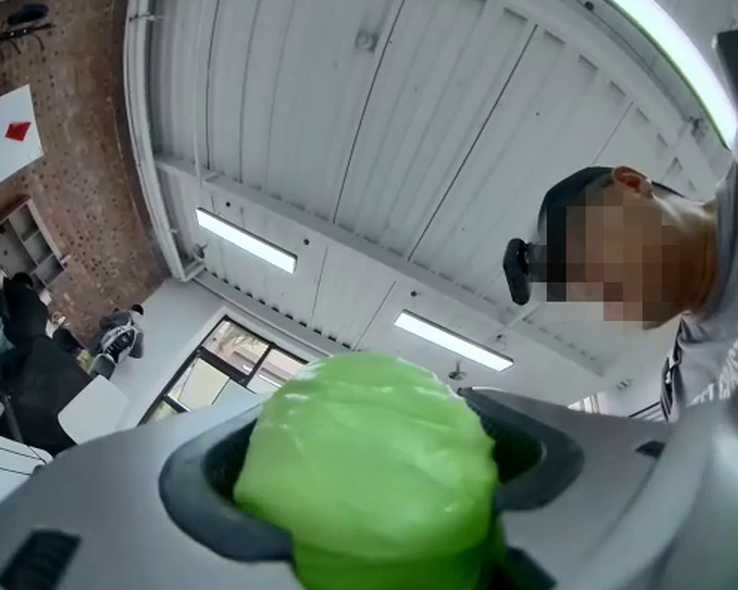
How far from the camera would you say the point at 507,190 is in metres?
1.280

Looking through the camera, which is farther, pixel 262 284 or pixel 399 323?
pixel 262 284

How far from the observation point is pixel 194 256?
3.069 metres

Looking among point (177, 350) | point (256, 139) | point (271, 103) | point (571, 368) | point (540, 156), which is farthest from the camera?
point (177, 350)

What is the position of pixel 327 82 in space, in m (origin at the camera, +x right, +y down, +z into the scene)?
(-0.275, -1.391, 1.128)

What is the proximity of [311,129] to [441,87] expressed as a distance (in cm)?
93.2

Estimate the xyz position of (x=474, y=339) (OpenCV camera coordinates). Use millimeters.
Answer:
(1155, 501, 2335)

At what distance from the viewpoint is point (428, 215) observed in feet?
5.241

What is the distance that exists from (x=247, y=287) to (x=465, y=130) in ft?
10.654

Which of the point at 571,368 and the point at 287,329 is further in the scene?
the point at 287,329

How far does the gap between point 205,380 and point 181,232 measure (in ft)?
7.257

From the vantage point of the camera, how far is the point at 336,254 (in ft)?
7.002

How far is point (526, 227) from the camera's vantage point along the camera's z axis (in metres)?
1.394

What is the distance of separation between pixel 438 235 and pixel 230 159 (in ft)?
6.599

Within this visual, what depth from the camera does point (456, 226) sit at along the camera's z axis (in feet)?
5.189

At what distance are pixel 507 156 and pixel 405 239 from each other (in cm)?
96.2

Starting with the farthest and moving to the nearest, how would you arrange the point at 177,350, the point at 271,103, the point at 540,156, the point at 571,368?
the point at 177,350
the point at 571,368
the point at 271,103
the point at 540,156

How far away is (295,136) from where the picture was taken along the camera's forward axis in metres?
1.452

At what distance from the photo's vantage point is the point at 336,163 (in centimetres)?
152.3

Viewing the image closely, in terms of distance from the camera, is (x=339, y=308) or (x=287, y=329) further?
(x=287, y=329)

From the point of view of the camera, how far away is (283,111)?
4.352 feet

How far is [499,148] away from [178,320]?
13.606 ft

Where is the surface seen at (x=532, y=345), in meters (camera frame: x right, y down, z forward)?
(1.544, 0.494, 1.844)
